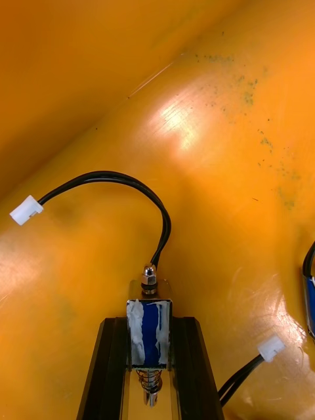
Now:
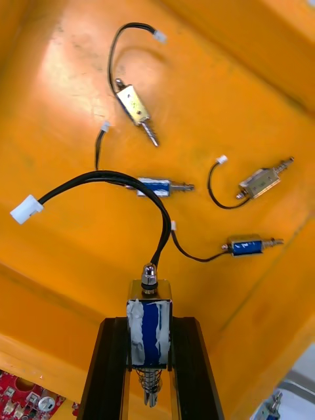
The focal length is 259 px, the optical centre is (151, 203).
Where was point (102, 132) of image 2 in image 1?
[259, 360]
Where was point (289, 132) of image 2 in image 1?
out of view
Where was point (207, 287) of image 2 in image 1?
out of view
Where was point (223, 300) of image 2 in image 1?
out of view
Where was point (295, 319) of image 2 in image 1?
out of view
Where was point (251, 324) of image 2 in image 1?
out of view
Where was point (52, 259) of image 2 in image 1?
out of view
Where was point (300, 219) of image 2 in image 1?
out of view
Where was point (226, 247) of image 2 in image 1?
out of view
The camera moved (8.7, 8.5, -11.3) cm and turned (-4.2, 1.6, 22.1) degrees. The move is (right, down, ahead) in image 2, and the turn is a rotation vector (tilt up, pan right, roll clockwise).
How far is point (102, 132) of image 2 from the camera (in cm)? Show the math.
Match in image 1: (259, 360)
Lens distortion: small
With the camera's turn undone = (259, 360) rotated by (4.2, -1.6, -22.1) degrees = (292, 286)
Shift in x = 292 - 102 = 190 px
Pixels from centre = 292 - 151 = 141 px
Depth = (focal length * move right - pixels from centre * move ahead) / shift = (259 * 8.7 - 141 * (-11.3)) / 190 = (2253.3 - (-1593.3)) / 190 = 3846.6 / 190 = 20.2 cm
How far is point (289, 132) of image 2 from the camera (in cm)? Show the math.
Match in image 1: out of view, so can't triangulate
Estimated depth ~ 22.8 cm
